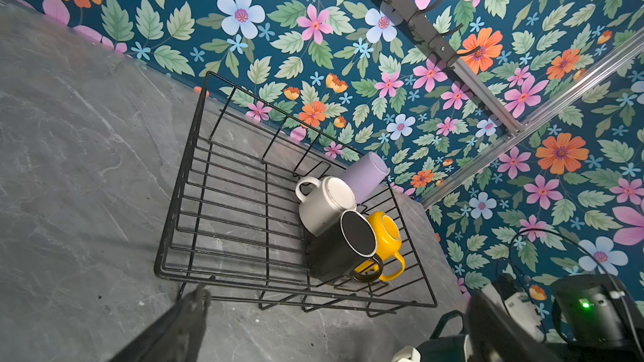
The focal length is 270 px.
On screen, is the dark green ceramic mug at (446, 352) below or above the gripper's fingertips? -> Below.
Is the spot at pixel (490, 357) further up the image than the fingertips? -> No.
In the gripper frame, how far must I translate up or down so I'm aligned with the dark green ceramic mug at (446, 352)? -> 13.2 inches down.
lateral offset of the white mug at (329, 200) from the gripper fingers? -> 0.3 inches left.
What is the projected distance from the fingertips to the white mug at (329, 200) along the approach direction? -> ~12.7 inches.
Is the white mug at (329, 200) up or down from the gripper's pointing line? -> Down.
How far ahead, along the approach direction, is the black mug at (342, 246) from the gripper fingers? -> ~9.6 inches.
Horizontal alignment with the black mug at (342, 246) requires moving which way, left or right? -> Right.
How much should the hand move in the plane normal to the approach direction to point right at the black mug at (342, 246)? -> 0.5 inches right; 8.3 inches down.
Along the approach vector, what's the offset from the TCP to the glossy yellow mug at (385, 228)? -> ~12.4 inches.
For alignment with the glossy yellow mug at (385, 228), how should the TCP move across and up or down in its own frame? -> 3.7 inches right; 9.4 inches down.
